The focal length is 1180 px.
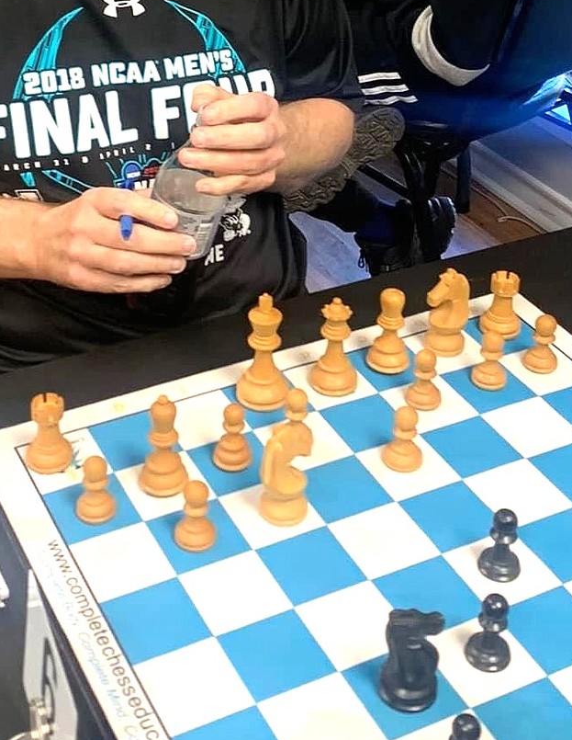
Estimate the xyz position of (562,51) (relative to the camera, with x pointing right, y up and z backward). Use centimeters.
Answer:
(55, 63, -229)

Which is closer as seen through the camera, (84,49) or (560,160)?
(84,49)

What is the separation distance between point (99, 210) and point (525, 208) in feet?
7.50

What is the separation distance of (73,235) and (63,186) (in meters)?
0.19

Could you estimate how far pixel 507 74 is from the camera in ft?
7.49

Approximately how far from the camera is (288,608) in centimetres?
88

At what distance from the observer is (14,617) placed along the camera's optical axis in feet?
2.88

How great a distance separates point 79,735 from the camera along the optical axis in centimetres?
80

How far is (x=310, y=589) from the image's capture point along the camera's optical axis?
89cm

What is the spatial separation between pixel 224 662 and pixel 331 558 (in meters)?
0.13

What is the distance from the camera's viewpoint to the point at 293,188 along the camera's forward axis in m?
1.44

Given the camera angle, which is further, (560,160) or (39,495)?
(560,160)

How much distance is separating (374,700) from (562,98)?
78.7 inches

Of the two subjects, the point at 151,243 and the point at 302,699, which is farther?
the point at 151,243

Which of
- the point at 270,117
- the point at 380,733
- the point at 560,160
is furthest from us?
the point at 560,160

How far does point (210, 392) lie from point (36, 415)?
7.1 inches

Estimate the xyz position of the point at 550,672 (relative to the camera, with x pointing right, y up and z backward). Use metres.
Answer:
(0.18, -0.21, -0.84)

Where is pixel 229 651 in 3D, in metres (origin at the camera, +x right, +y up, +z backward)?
(-0.04, -0.19, -0.84)

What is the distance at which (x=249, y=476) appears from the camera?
1.00 m

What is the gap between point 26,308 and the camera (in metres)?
1.34

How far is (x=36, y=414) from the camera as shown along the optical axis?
0.97m

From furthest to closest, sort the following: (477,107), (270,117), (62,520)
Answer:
(477,107), (270,117), (62,520)

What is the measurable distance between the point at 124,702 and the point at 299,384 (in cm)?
39
